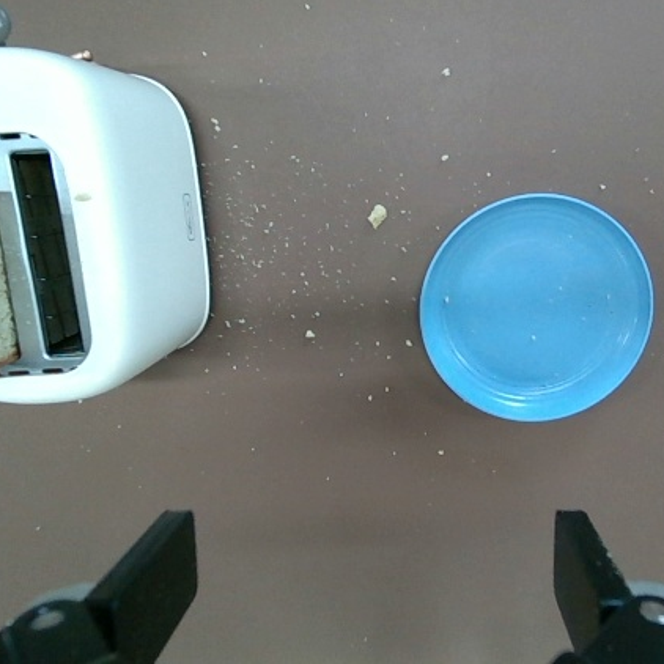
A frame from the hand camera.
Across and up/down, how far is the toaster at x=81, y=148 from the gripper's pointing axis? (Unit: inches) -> It's 7.4 inches left and 5.1 inches up in the gripper's frame.
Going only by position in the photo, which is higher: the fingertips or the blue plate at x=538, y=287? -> The blue plate at x=538, y=287 is higher in the photo.
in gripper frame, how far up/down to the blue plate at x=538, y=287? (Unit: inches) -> It's 1.4 inches up.
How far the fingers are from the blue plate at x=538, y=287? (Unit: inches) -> It's 15.3 inches.
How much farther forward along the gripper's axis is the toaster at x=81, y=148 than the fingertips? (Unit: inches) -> 8.1 inches from the fingertips.
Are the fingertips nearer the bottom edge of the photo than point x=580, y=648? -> No.
